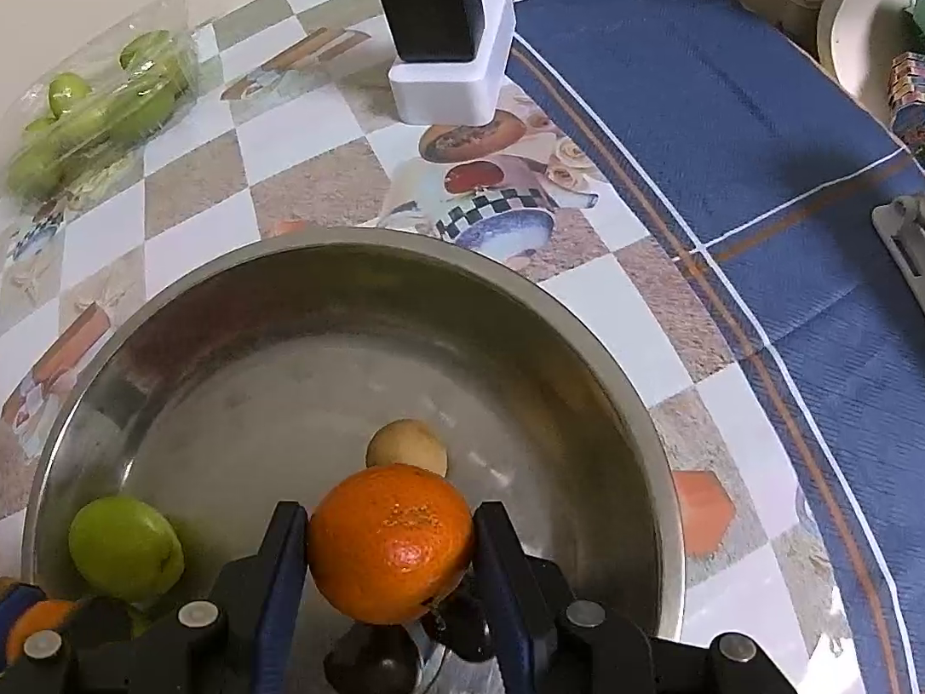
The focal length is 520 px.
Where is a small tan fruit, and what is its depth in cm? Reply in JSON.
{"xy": [406, 447], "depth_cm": 15.7}
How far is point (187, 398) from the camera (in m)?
0.207
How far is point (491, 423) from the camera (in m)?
0.172
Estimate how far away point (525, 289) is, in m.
0.155
